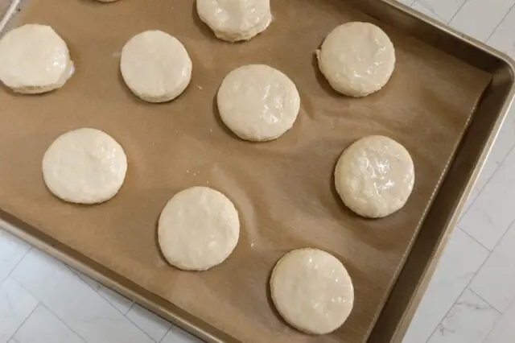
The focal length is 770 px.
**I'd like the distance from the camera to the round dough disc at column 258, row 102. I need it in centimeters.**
65.5 cm or so.

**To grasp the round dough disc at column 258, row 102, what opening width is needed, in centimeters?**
Best guess: 7.0 cm.

